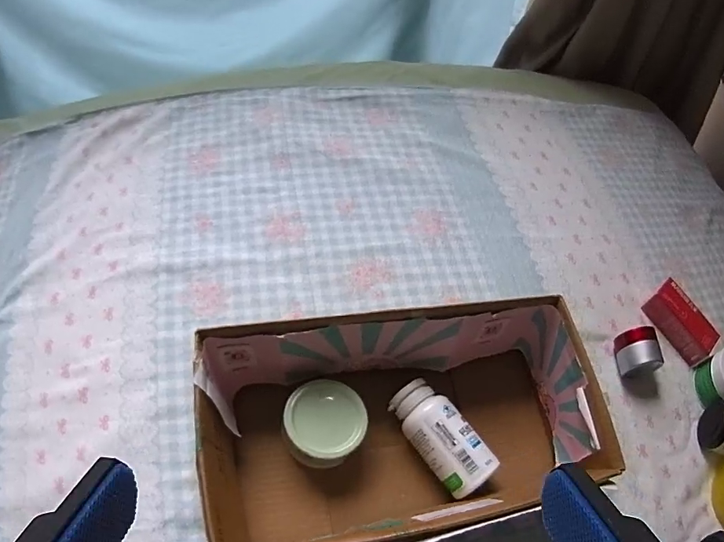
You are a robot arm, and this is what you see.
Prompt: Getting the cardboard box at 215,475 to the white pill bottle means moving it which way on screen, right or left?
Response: Right

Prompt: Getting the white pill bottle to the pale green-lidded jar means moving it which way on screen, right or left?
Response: Left

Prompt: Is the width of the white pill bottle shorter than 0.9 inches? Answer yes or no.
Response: No

